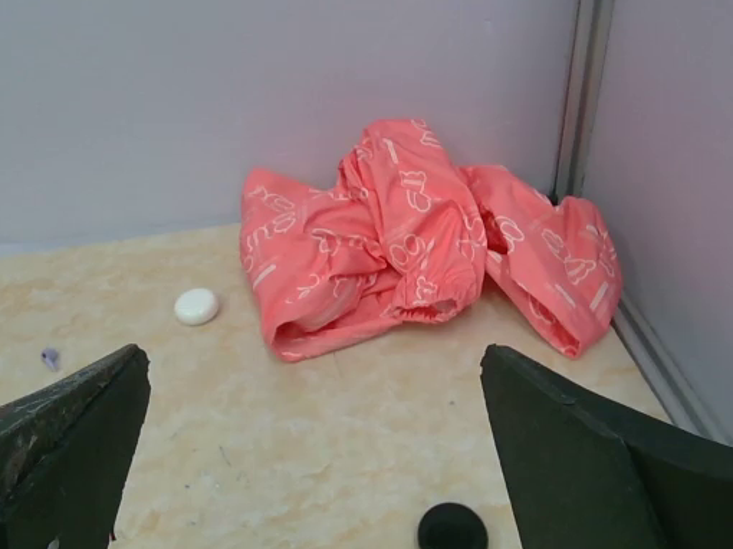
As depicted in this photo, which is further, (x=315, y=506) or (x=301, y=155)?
(x=301, y=155)

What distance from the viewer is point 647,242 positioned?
1.881 ft

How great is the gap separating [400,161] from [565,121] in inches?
9.48

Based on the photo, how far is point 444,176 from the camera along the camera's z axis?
60.3cm

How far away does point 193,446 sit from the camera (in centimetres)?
48.9

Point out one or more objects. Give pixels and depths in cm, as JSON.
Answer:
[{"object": "black case", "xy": [453, 538], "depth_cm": 39.3}]

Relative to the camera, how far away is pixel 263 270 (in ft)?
1.906

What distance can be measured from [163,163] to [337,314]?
0.339 m

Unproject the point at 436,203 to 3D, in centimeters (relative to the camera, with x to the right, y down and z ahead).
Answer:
(7.1, -7.3, 58.5)

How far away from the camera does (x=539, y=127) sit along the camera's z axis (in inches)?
28.84

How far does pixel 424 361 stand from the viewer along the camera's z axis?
54.2 centimetres

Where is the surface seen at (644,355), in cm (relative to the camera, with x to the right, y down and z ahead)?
(25.2, 7.4, 52.4)

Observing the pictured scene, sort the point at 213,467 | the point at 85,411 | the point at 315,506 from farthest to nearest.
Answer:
the point at 213,467 → the point at 315,506 → the point at 85,411

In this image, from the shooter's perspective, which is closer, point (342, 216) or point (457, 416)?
point (457, 416)

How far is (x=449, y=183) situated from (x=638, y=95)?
20.0cm

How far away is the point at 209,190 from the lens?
29.38 inches

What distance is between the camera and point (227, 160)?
0.722 m

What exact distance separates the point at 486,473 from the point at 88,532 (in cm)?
38.4
